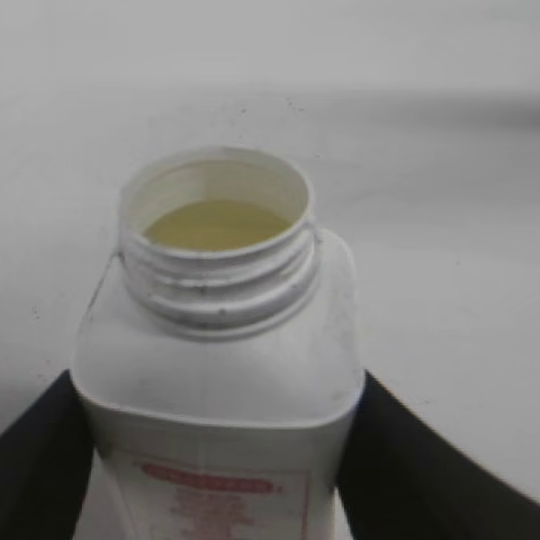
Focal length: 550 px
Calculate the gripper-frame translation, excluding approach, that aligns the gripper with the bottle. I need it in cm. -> 0 to the right; 2 up
